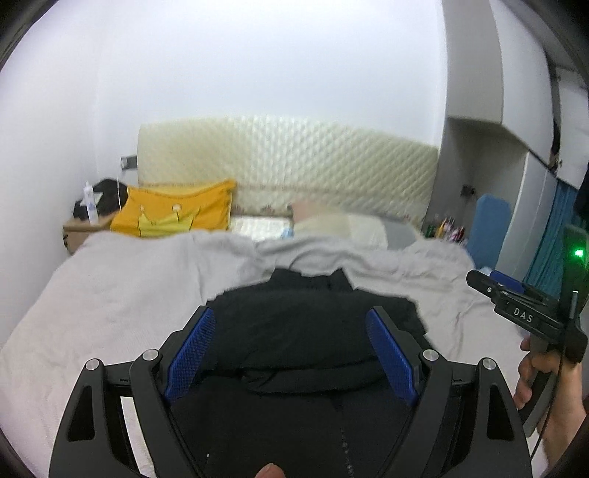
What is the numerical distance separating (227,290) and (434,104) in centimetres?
154.6

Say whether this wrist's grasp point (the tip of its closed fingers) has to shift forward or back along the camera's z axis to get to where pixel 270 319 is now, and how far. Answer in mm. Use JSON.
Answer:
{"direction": "forward", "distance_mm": 265}

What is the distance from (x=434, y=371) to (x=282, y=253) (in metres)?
0.686

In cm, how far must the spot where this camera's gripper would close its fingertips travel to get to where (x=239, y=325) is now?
29.5

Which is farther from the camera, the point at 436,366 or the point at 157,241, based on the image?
the point at 157,241

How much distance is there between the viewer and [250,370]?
0.338 m

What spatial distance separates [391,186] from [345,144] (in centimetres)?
35.4

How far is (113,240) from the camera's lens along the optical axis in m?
0.748

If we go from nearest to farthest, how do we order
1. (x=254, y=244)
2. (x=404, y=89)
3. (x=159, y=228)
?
(x=254, y=244)
(x=159, y=228)
(x=404, y=89)

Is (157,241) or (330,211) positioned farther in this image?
(330,211)

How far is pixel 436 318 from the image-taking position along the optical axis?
1.861ft

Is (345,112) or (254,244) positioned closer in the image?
(254,244)

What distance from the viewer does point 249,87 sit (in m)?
0.975

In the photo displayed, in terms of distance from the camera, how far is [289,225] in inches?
44.00

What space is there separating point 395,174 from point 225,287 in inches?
41.90

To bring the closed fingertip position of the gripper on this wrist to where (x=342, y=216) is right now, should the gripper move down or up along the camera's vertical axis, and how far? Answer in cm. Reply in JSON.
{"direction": "up", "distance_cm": 17.6}

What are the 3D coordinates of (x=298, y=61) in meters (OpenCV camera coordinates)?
(0.045, -0.999, 0.915)

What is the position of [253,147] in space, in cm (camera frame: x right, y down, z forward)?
(-18.7, -50.6, 106.4)

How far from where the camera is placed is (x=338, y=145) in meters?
1.073

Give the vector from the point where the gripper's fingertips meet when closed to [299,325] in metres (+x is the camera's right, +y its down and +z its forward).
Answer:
(0.016, 0.103, 0.252)

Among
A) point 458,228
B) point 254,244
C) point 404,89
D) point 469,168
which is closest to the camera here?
point 254,244

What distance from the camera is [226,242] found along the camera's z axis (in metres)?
0.711

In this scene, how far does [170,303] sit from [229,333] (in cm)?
25.9

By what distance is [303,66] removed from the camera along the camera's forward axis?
931mm

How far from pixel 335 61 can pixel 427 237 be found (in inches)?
48.29

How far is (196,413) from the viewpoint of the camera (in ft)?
0.924

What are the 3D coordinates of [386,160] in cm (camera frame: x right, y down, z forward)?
(52.7, -47.2, 109.7)
